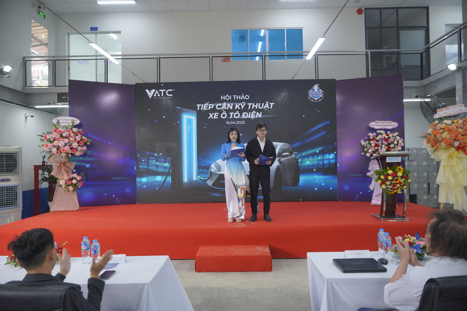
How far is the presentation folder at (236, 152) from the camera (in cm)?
527.5
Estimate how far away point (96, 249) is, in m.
2.422
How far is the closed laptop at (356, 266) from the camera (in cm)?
239.5
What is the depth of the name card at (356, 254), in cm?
256.0
